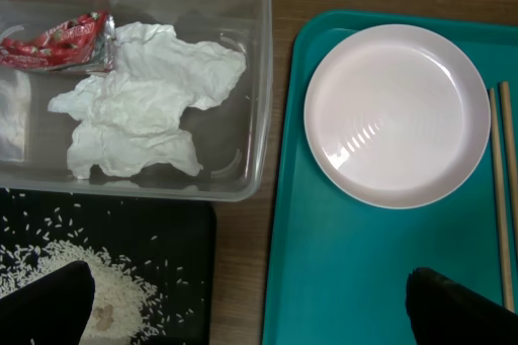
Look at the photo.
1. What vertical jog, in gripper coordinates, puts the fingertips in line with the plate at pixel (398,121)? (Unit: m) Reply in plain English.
The up/down offset of the plate at pixel (398,121) from the tool axis, in the gripper's own frame, is 0.041 meters down.
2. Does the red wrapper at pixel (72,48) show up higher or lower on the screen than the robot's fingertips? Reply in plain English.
The red wrapper at pixel (72,48) is higher in the shot.
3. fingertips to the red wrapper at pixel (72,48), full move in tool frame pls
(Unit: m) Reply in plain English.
You'd move 0.175 meters left, 0.034 meters up and 0.264 meters forward.
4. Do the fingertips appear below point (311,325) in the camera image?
No.
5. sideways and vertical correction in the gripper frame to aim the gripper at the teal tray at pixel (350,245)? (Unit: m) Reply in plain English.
The in-plane displacement from the gripper axis to the teal tray at pixel (350,245) amounts to 0.104 meters right and 0.158 meters down.
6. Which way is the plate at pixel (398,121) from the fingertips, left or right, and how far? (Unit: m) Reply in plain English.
Probably 0.155 meters right.
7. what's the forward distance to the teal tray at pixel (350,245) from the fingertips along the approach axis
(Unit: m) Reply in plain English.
That'd be 0.203 meters.
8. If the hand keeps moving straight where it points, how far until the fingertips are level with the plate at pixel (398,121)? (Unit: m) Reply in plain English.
0.261 meters or so.
